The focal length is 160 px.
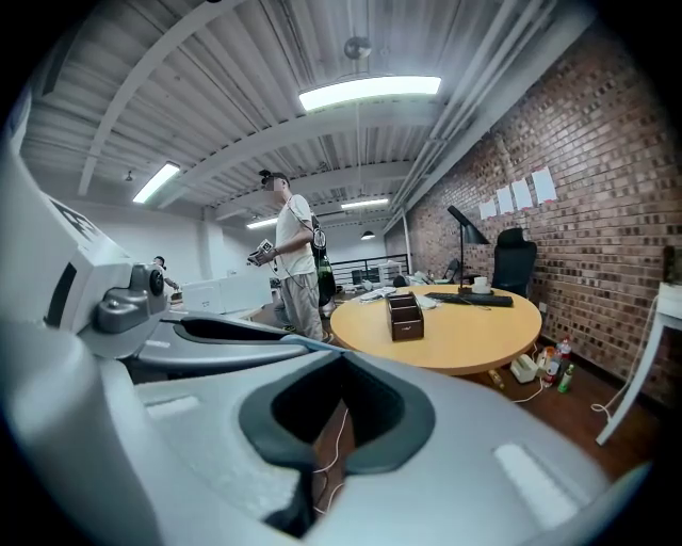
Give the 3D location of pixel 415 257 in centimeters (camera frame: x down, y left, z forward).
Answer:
(-47.6, -238.4, 503.1)

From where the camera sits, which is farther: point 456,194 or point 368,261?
point 368,261

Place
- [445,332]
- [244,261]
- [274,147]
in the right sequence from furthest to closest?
1. [244,261]
2. [274,147]
3. [445,332]

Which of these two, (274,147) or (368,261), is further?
(368,261)

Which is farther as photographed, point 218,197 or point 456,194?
point 218,197

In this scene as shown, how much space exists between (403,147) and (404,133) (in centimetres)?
44.1

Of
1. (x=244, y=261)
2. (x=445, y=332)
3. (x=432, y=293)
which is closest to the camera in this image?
(x=445, y=332)

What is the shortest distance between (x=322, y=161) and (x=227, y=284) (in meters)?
3.01

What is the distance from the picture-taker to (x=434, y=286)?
1137mm

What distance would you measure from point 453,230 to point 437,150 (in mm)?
1468

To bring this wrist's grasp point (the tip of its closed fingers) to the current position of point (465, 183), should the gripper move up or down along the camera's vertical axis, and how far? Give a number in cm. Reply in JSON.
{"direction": "up", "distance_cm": 146.4}

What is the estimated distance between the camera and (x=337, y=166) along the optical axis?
10.370 feet

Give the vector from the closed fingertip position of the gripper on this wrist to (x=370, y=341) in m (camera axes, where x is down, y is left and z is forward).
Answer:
(0.179, -0.099, 0.401)

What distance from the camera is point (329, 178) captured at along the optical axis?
3264mm

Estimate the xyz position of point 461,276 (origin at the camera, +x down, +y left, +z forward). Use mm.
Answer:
(29, -738, 865)

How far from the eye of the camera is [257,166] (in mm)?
2621

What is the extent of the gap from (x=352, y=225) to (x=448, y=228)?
3132 mm

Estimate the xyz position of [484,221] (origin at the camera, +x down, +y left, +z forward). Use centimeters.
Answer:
(-71.9, -200.6, 179.3)

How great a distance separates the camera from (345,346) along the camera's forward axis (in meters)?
0.53

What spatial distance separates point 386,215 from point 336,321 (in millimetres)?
5087

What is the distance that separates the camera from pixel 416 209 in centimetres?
434.8

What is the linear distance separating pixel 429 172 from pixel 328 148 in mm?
2253

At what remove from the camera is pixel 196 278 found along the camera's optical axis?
3.38 meters

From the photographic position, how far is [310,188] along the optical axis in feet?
10.96

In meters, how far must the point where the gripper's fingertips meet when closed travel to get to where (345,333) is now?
0.53

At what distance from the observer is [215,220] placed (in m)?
3.80

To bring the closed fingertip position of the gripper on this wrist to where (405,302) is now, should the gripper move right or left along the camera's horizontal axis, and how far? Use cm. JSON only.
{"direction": "right", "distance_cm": 23.9}
